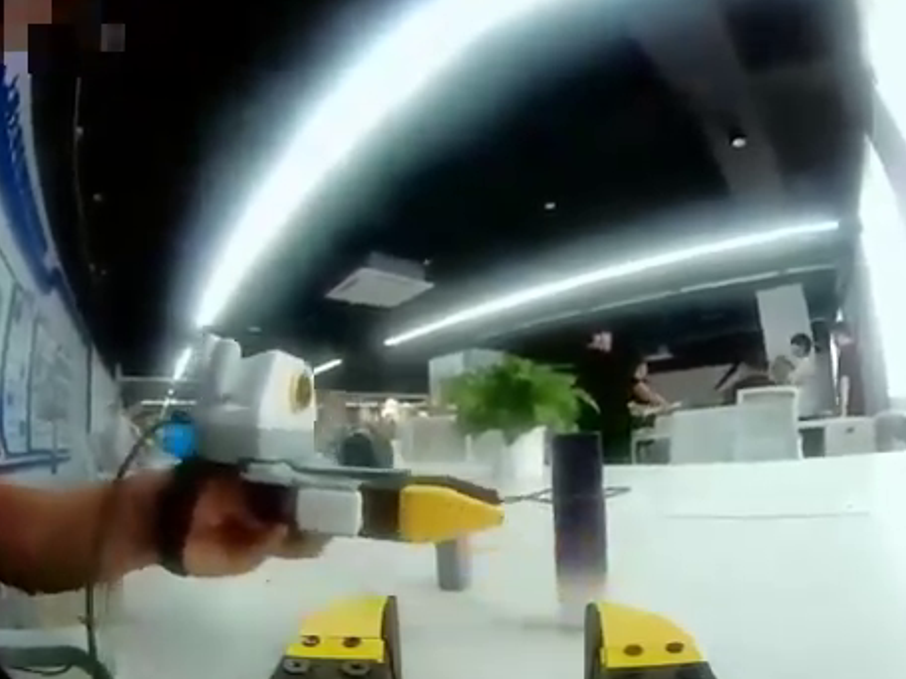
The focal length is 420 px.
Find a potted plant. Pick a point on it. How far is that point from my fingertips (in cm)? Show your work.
Where the fingertips would meet: pixel (544, 573), depth ≈ 12.8 cm
Potted plant: pixel (509, 400), depth ≈ 98.5 cm
Forward = object depth − fingertip depth = 98.5 − 12.8 = 85.7 cm
Right of the fingertips ≈ -1.1 cm
Down from the fingertips ≈ -5.9 cm
Total distance = √(forward² + right² + down²) = √(85.7² + (-1.1)² + (-5.9)²) = 85.9 cm
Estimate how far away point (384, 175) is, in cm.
256.0
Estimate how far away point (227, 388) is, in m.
0.19
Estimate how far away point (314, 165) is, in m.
2.26
